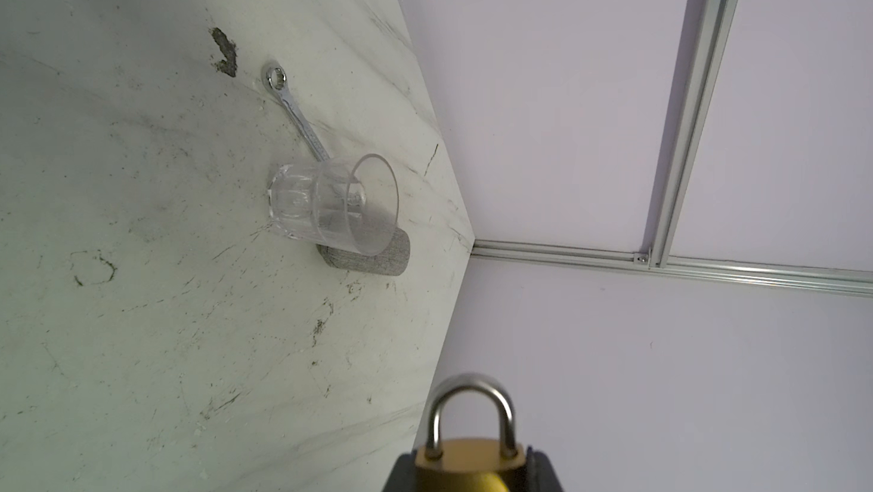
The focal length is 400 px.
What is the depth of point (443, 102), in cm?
66.4
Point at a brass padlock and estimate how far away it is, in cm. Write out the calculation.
Location: (470, 473)
Opposite edges: (416, 472), (525, 472)
Apparent size = 525 − 416 = 109 px
Real size ≈ 2.2 cm
Depth = focal length × real size ÷ apparent size = 400 × 2.2 ÷ 109 = 8.1 cm
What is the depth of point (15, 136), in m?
0.204
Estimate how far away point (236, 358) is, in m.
0.339
